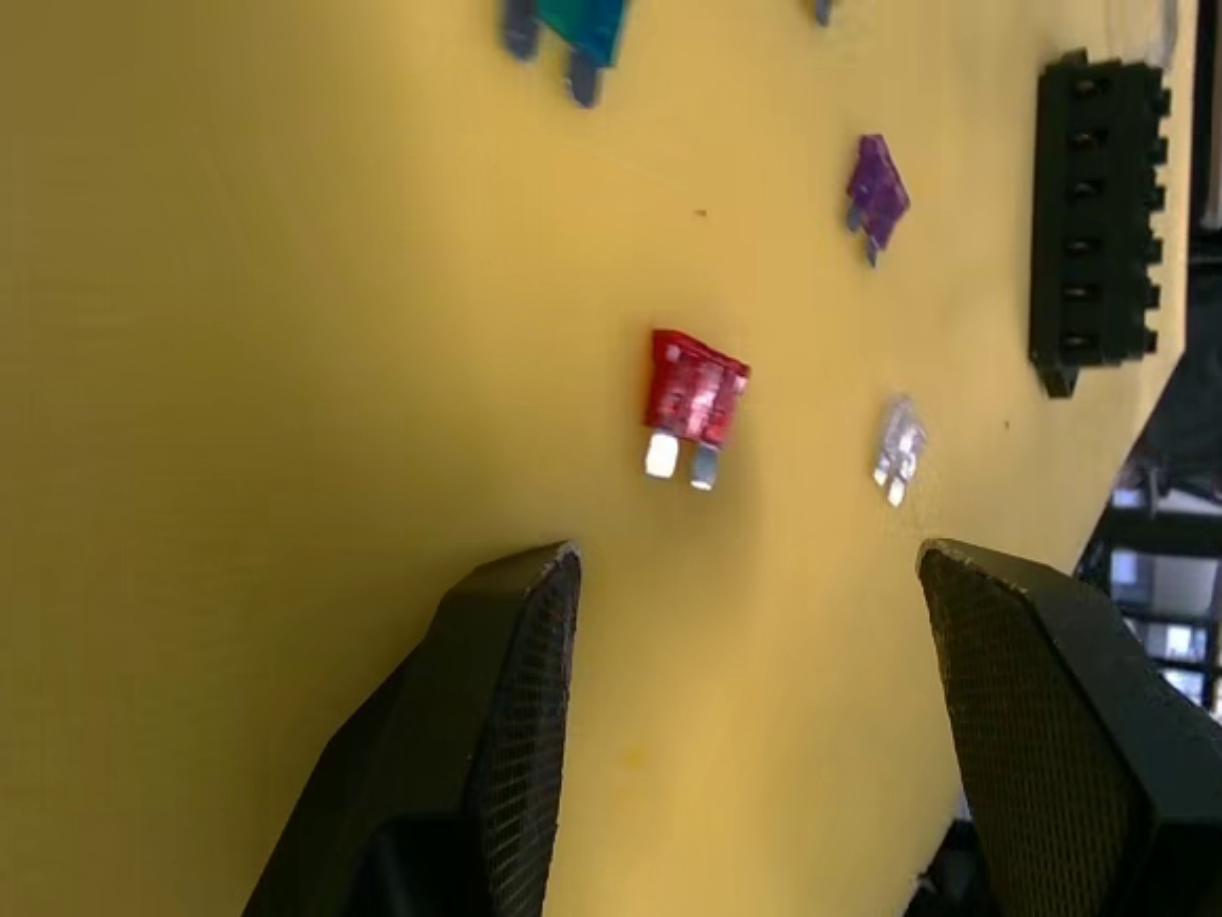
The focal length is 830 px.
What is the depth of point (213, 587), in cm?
7.1
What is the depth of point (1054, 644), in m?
0.068
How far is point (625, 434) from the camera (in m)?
0.108
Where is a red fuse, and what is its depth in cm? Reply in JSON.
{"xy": [690, 394], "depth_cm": 11.2}
